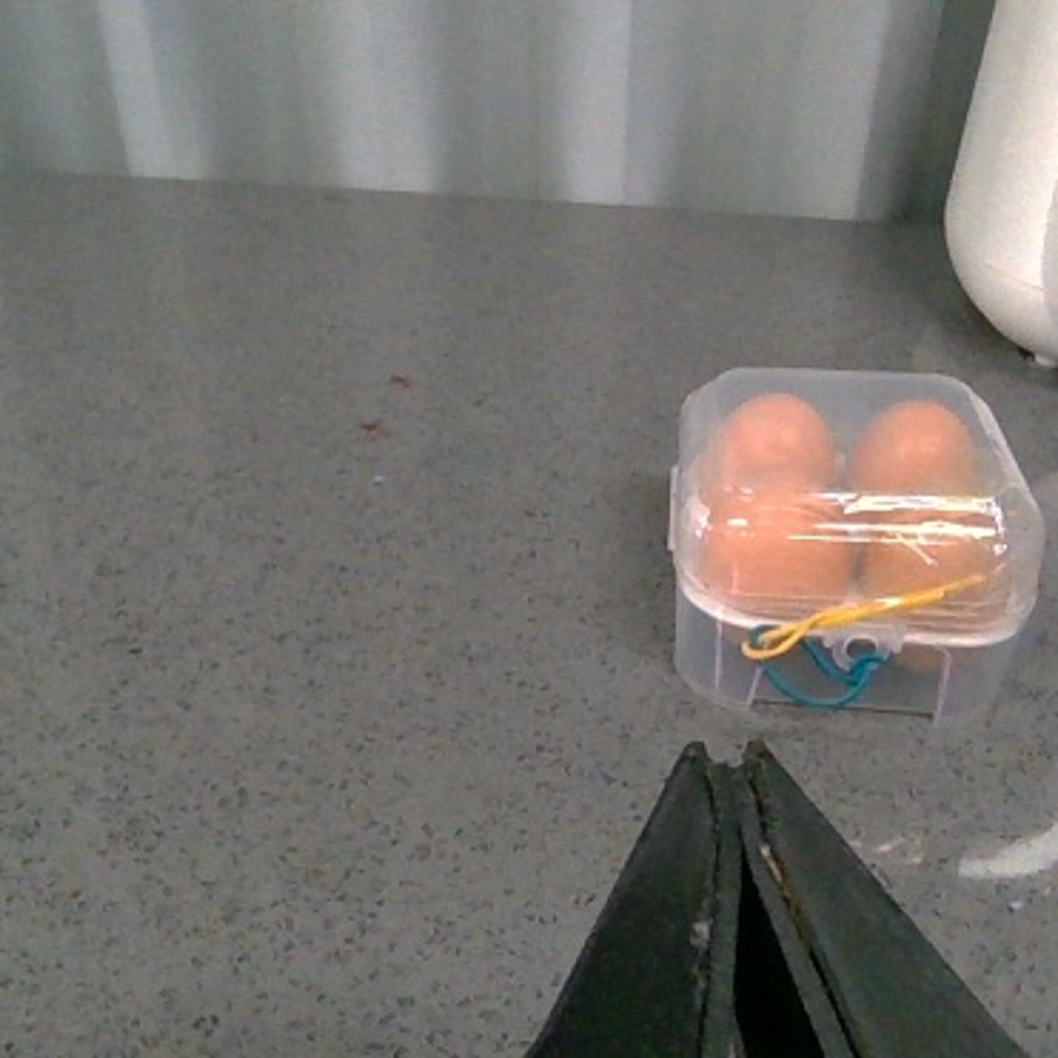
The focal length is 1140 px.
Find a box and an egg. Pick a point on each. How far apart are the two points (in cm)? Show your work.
Box: at (856, 529), depth ≈ 30.4 cm
Egg: at (913, 449), depth ≈ 34.2 cm
Difference across the image ≈ 3.5 cm
Depth difference = 34.2 - 30.4 = 3.8 cm
Straight-line distance = √(difference across the image² + depth difference²) = √(3.5² + 3.8²) = 5.2 cm
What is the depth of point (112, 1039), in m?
0.23
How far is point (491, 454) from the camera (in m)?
0.45
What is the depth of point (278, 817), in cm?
28.1
